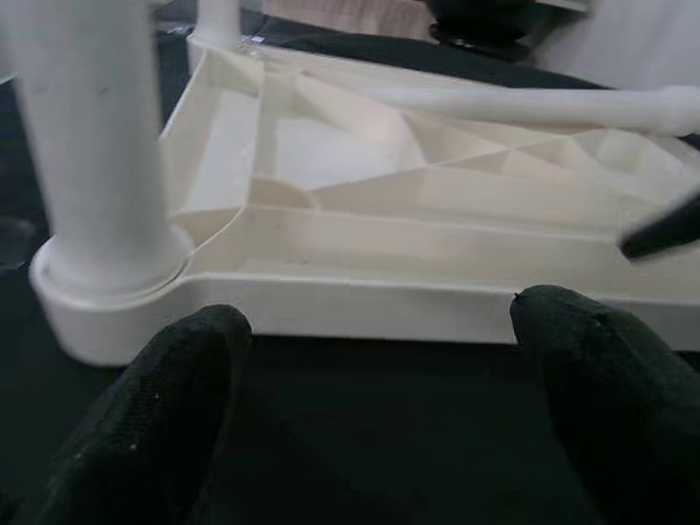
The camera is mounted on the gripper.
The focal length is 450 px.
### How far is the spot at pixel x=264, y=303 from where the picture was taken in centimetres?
approximately 17.9 centimetres

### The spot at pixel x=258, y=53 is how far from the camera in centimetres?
approximately 41.4 centimetres

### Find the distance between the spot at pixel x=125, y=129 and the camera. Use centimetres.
approximately 12.5 centimetres

